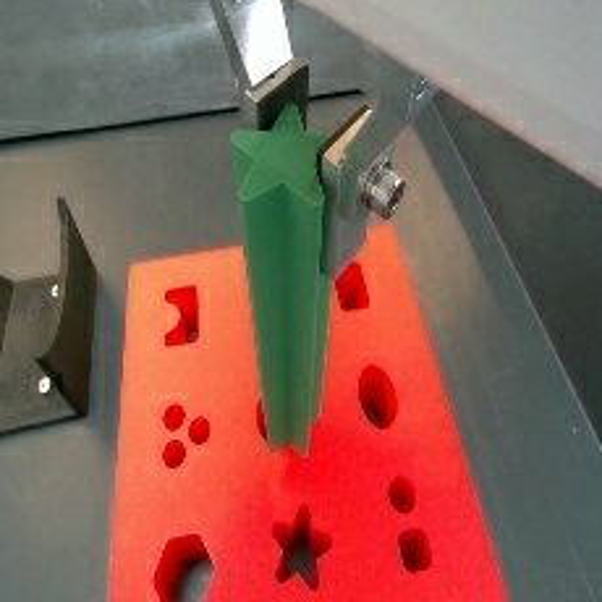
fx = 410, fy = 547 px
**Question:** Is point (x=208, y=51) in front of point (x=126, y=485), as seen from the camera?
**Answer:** No

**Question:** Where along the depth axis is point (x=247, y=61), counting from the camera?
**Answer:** About 4.9in

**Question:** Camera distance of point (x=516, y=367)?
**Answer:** About 14.2in

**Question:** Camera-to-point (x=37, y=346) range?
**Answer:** About 13.8in

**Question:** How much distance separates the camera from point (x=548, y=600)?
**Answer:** About 11.0in

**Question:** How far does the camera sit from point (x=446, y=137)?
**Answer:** About 19.8in

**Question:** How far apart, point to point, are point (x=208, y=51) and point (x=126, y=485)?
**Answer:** About 16.0in

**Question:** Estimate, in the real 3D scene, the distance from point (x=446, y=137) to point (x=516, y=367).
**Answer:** About 9.4in

